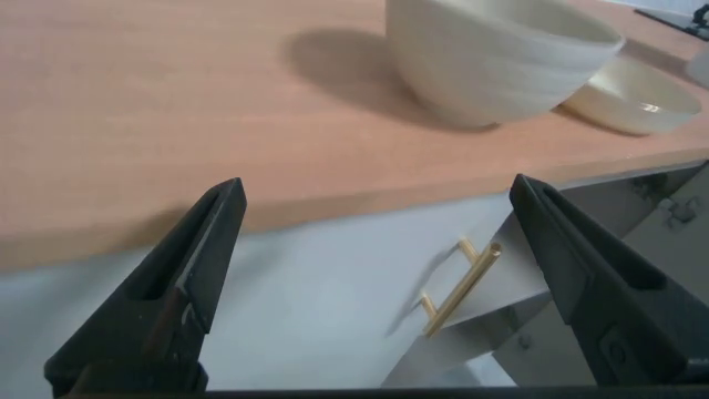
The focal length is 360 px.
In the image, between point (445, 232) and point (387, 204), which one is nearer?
point (387, 204)

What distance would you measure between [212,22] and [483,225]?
0.270 metres

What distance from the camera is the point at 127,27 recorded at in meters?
0.222

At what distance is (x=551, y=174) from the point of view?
0.246 metres

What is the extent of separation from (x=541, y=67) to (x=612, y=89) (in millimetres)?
265

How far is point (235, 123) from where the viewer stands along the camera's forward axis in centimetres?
17.8

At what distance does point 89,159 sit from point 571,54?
0.742ft

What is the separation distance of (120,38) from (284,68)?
0.312 ft

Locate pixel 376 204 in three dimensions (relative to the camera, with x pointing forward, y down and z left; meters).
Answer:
(0.189, 0.001, -0.013)

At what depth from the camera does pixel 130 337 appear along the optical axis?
0.068m

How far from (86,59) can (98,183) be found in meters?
0.093

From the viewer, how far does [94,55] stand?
187mm

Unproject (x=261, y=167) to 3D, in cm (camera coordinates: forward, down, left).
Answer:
(16.5, -1.6, 4.1)

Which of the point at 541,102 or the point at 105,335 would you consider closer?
the point at 105,335

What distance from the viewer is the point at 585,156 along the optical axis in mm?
263

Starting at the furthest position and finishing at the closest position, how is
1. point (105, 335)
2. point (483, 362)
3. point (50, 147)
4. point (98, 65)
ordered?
point (483, 362) → point (98, 65) → point (50, 147) → point (105, 335)

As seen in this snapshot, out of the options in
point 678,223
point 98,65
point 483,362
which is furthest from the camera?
point 483,362

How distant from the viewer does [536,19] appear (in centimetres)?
27.0

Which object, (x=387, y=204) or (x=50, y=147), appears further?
(x=387, y=204)

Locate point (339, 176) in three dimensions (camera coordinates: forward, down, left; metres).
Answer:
(0.177, -0.013, 0.006)

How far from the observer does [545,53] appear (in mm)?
180

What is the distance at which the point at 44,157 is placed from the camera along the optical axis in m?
0.131

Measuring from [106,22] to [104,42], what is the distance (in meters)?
0.030
